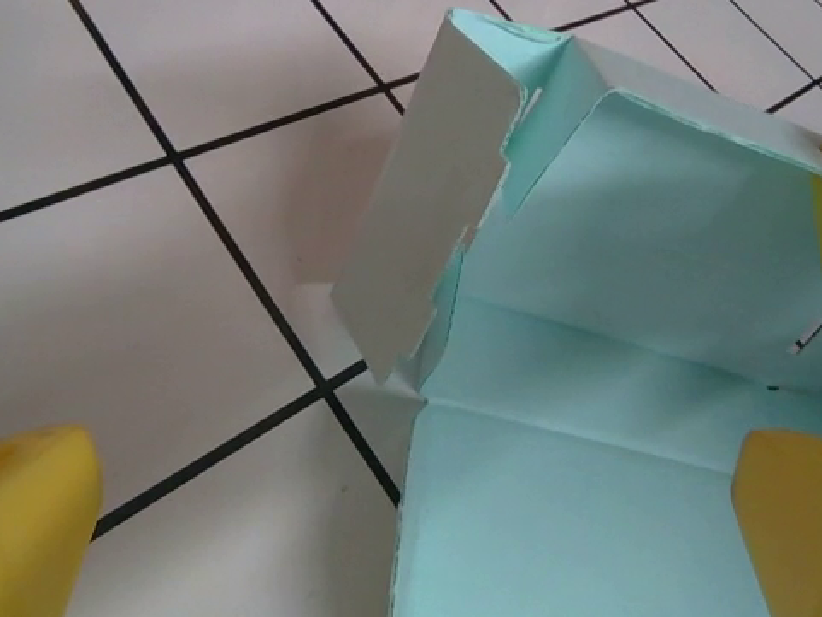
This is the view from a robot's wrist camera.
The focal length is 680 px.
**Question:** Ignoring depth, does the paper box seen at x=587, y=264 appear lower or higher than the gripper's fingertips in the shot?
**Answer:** higher

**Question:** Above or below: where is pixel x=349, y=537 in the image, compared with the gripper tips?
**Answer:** below

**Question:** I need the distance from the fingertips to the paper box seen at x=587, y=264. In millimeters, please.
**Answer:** 153

